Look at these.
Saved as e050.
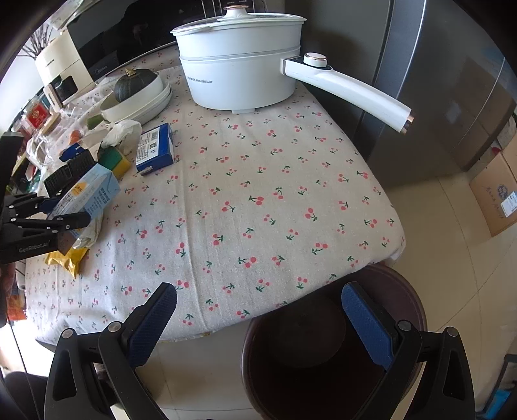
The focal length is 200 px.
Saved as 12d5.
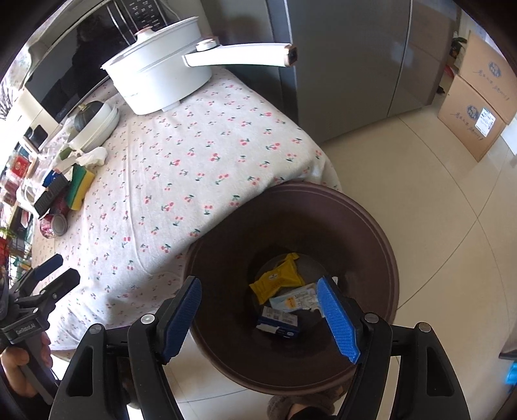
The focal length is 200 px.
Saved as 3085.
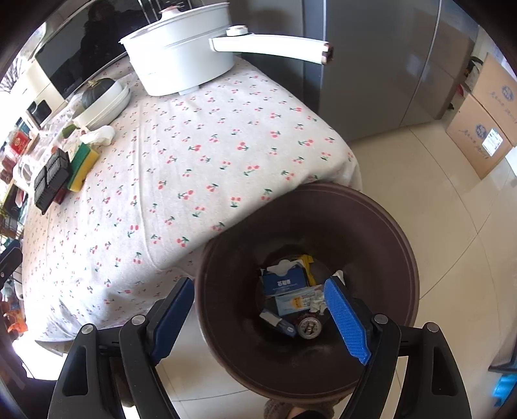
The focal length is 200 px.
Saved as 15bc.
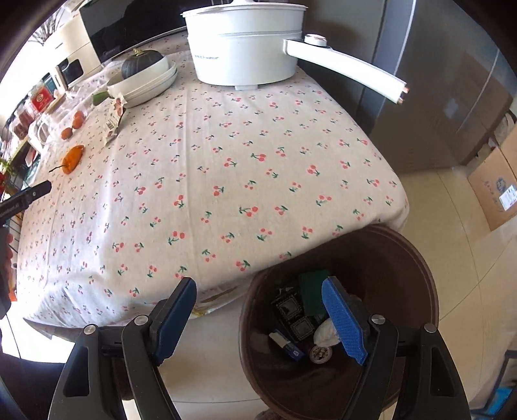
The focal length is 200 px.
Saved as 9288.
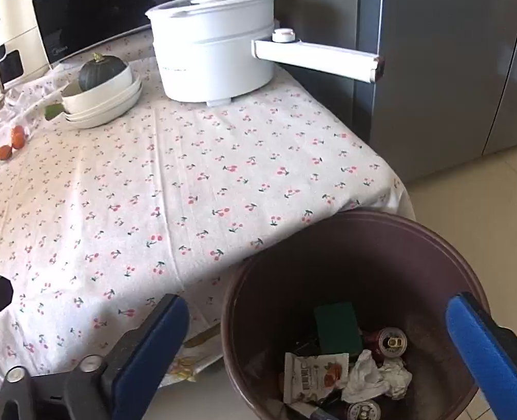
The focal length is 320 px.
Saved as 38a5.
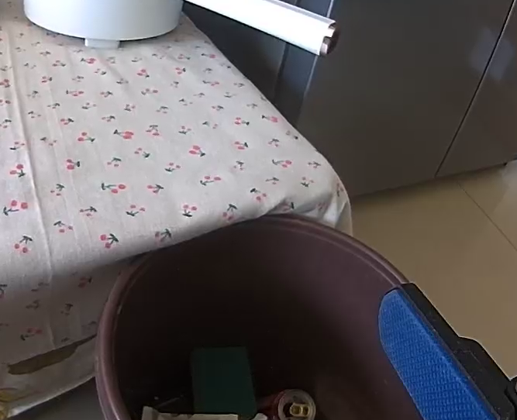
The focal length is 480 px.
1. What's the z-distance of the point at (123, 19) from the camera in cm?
50.8 centimetres
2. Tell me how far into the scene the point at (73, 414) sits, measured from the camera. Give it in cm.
49.9 centimetres
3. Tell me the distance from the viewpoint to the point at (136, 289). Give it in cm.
33.9 centimetres
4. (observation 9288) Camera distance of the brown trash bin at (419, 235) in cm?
31.0 centimetres
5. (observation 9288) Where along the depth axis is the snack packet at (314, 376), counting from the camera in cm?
39.6 centimetres
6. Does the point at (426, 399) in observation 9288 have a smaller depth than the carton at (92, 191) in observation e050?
no
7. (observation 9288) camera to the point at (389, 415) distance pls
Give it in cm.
36.3 centimetres
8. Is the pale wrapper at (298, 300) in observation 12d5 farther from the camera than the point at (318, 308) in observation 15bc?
yes
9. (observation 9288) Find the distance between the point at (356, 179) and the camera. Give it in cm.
33.8 centimetres
